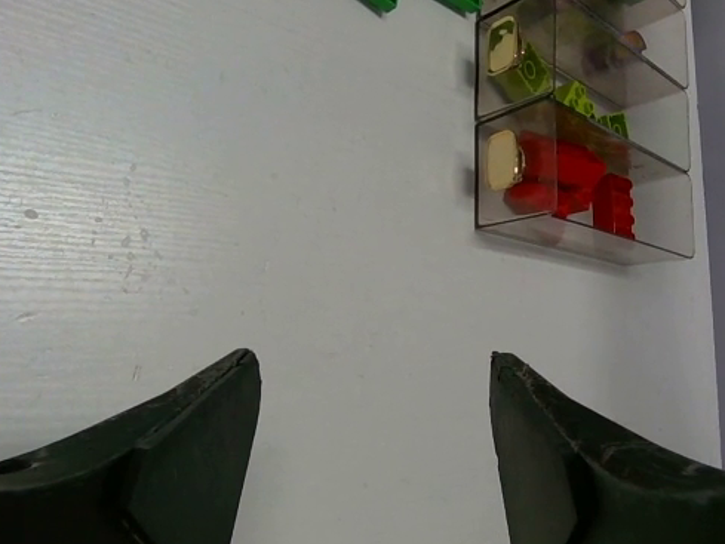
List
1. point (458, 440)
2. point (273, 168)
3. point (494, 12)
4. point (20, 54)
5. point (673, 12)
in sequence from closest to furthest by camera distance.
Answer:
point (20, 54)
point (273, 168)
point (458, 440)
point (494, 12)
point (673, 12)

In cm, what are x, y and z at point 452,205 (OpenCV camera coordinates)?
(6.2, -4.5, 39.8)

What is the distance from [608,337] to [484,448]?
0.19 meters

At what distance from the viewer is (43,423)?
236 millimetres

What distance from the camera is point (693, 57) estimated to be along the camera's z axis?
27.56 inches

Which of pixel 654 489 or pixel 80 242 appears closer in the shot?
pixel 654 489

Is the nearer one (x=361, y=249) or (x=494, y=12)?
(x=361, y=249)

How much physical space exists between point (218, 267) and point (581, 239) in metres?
0.27

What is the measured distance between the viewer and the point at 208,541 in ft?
0.36

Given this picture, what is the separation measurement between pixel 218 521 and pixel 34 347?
161mm

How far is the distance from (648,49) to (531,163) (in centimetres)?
28.0

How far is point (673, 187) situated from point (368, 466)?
0.39m

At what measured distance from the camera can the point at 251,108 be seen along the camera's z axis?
1.018ft

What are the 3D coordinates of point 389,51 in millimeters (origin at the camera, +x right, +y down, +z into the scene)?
(17, -140, 377)

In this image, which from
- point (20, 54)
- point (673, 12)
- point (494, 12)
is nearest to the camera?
point (20, 54)

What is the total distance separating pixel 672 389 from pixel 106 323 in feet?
1.79

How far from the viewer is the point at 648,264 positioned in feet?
1.87

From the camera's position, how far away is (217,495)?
11.4 centimetres

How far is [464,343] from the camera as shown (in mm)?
391

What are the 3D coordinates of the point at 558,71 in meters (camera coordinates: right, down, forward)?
(0.168, -0.171, 0.497)

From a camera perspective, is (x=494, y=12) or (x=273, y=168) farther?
(x=494, y=12)

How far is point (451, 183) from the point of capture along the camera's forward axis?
399mm

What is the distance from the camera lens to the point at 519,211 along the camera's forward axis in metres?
0.38
